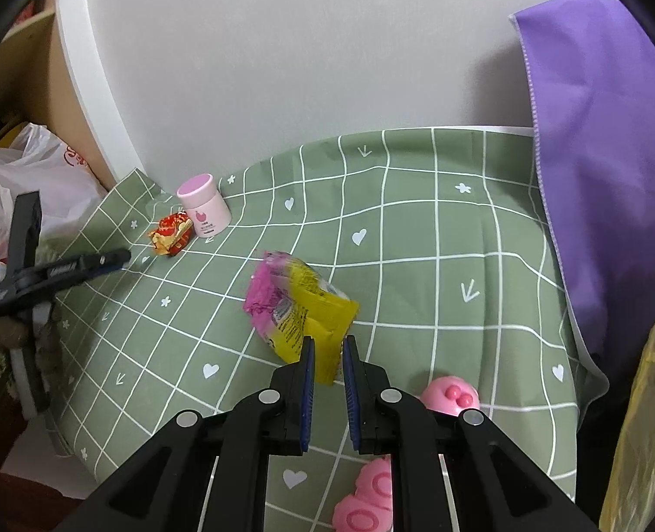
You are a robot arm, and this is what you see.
Can you tell me whether pixel (399, 279) or pixel (102, 243) is closer to the camera?
pixel (399, 279)
Can you tell me whether pixel (463, 175) or pixel (152, 162) is closer to the camera?
pixel (463, 175)
Can you tell me whether pixel (231, 216) or pixel (479, 227) is closer to the camera?
pixel (479, 227)
From the viewpoint of this shot, is pixel (192, 74) under 10cm away? Reply YES or NO.
NO
distance pixel (479, 227) and pixel (231, 216)
Measure in centimeters.
Around 28.5cm, point to point.
Please determine how far apart pixel (192, 74) and pixel (463, 175) are. Measure in centimeters.
32.7cm
Find the real distance, not the image one, between pixel (152, 162) and pixel (102, 243). Measure in centimeters.
My estimate is 16.0cm.
